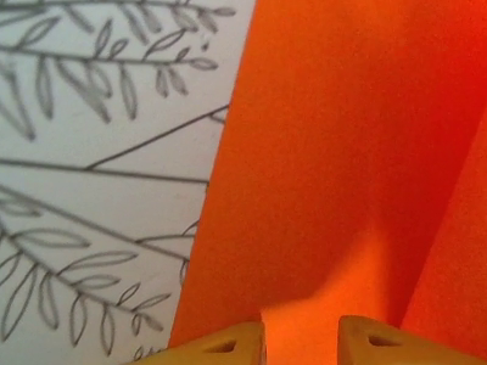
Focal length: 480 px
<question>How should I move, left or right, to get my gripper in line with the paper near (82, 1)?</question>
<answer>left</answer>
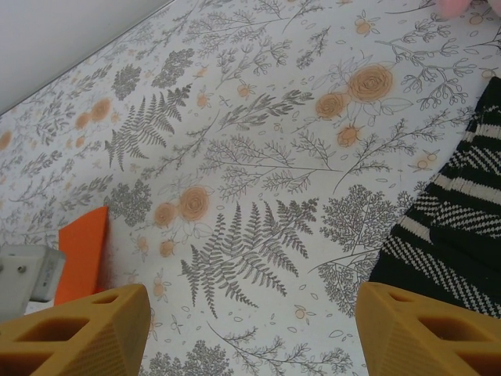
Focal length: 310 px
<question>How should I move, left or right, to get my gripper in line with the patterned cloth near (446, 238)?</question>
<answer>right</answer>
